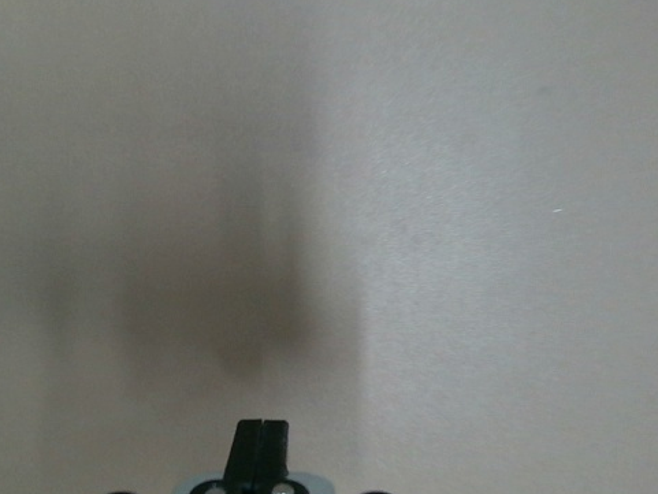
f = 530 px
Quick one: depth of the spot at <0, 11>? It's 15.4 centimeters away.
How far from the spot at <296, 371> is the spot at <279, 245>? 4.1 centimeters or so.
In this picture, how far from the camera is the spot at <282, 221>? Roughly 16.5 centimeters from the viewpoint.
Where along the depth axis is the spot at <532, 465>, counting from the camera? 17.7 centimeters.
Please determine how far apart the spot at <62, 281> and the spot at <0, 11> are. That's roughly 8.4 centimeters.
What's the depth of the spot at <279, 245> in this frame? It's roughly 16.6 centimeters from the lens.
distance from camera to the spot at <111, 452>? 17.1 centimeters or so.
